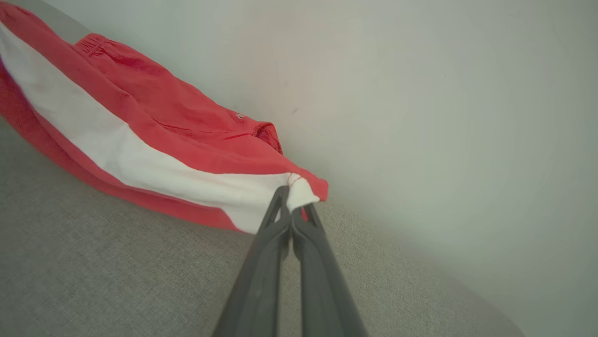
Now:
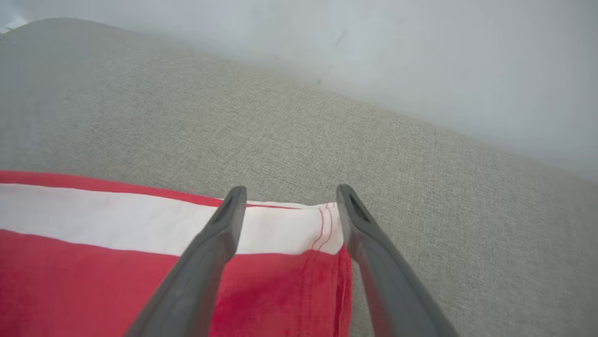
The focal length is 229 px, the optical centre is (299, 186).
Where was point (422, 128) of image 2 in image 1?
[337, 214]
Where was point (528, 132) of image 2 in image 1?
[425, 233]
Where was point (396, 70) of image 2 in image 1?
[333, 157]
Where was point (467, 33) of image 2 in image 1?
[388, 147]
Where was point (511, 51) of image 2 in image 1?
[417, 169]
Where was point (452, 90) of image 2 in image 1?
[373, 185]
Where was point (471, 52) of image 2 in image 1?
[389, 161]
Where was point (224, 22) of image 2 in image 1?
[198, 68]
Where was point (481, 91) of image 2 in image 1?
[394, 192]
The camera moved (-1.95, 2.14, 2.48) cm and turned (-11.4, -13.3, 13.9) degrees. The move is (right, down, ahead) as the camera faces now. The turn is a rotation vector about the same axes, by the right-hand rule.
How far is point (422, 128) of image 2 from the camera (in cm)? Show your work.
Match in image 1: (337, 214)
Lens distortion: small
Without the rotation = (337, 214) rotated by (11.4, 13.3, -13.9) degrees = (395, 151)
Parallax in x = 395 - 422 = -27 px
Pixels from centre = 395 - 299 = 96 px
Depth = (focal length * move right - pixels from centre * move ahead) / parallax = (229 * (-1.95) - 96 * 2.48) / (-27) = (-446.55 - 238.08) / (-27) = -684.63 / (-27) = 25.4 cm
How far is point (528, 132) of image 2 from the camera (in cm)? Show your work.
Match in image 1: (425, 233)
Lens distortion: too large to triangulate
Estimated depth ~ 33.9 cm
